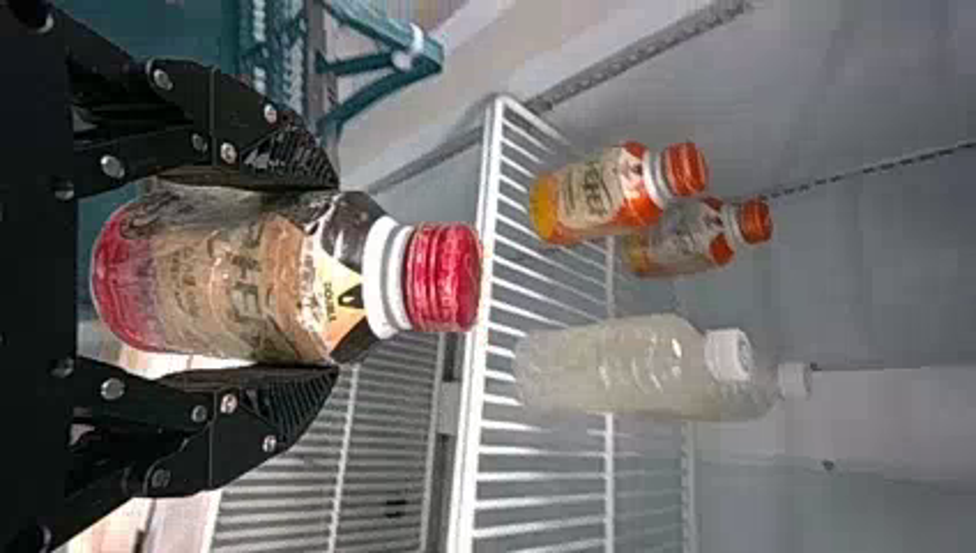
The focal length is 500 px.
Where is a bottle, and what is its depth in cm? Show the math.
Pixel: (604, 197)
Opposite edges: (532, 223), (702, 159)
Span in pixels = sqrt((702 - 532)^2 + (223 - 159)^2) = 182 px
Real span ≈ 13.3 cm
Depth = focal length * real span / span in pixels = 500 * 13.3 / 182 = 36.5 cm
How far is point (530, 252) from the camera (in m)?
0.407
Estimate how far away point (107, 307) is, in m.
0.178
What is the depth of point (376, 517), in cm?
78.8
